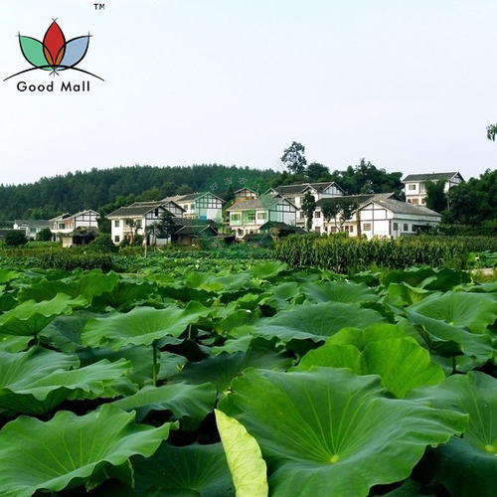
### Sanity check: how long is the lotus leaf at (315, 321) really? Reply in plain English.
It's 0.49 metres long.

